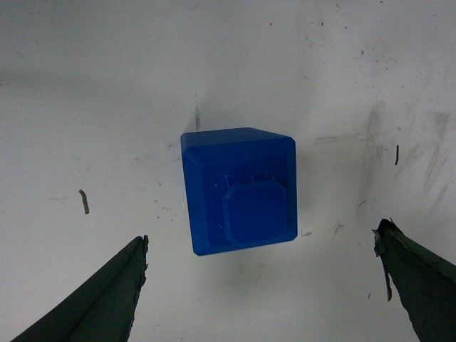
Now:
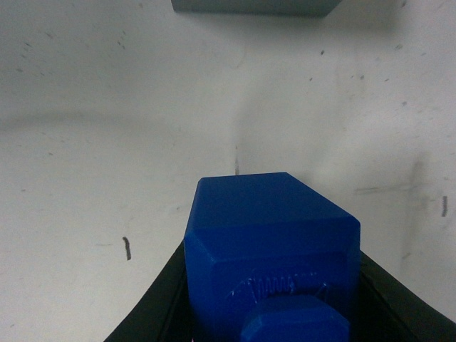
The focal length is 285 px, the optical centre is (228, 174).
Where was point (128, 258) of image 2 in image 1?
[86, 213]
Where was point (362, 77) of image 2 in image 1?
[322, 23]
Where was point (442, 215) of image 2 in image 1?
[395, 164]
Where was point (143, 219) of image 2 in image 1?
[100, 170]
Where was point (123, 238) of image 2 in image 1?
[80, 191]
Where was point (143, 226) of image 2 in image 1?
[101, 178]
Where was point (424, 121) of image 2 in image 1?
[380, 71]
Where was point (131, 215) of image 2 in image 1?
[87, 167]
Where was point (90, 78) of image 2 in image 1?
[28, 13]
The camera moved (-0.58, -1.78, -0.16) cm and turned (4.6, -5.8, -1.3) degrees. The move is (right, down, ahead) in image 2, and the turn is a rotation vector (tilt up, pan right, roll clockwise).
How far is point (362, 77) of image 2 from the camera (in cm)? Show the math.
In image 1: (322, 23)
Lens distortion: small
Without the rotation = (322, 23) rotated by (-4.6, 5.8, 1.3) degrees = (354, 48)
Shift in y = 48 - 77 = -29 px
Pixels from centre = 48 - 174 = -126 px
Depth = (focal length · move down - pixels from centre · move ahead) / shift = (285 · (-1.78) - (-126) · (-0.16)) / (-29) = (-507.3 - 20.16) / (-29) = -527.46 / (-29) = 18.2 cm
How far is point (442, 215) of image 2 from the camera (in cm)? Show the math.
In image 1: (395, 164)
Lens distortion: small
Without the rotation = (395, 164) rotated by (-4.6, 5.8, 1.3) degrees = (436, 191)
Shift in y = 191 - 215 = -24 px
Pixels from centre = 191 - 174 = 17 px
Depth = (focal length · move down - pixels from centre · move ahead) / shift = (285 · (-1.78) - 17 · (-0.16)) / (-24) = (-507.3 - (-2.72)) / (-24) = -504.58 / (-24) = 21.0 cm
